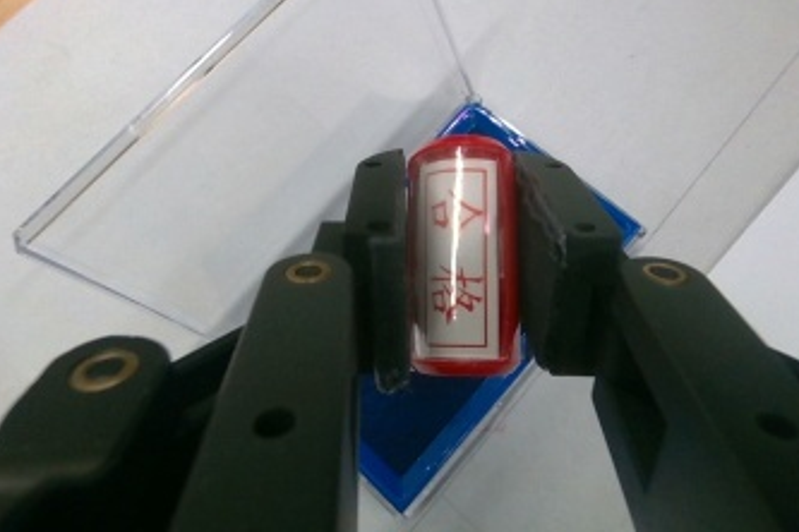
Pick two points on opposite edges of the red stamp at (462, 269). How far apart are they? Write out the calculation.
Actual size ≈ 4.7 cm
Edge pixels: (459, 137), (465, 375)
Apparent size = √((465 − 459)² + (375 − 137)²) = 238 px
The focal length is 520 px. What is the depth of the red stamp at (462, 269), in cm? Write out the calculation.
Distance = focal length × actual size / apparent size = 520 × 4.7 / 238 = 10.3 cm
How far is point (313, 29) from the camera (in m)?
0.240
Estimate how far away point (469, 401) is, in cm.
18.0
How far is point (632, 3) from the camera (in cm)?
23.2
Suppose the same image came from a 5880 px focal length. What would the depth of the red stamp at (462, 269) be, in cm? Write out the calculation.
Distance = focal length × actual size / apparent size = 5880 × 4.7 / 238 = 116.1 cm
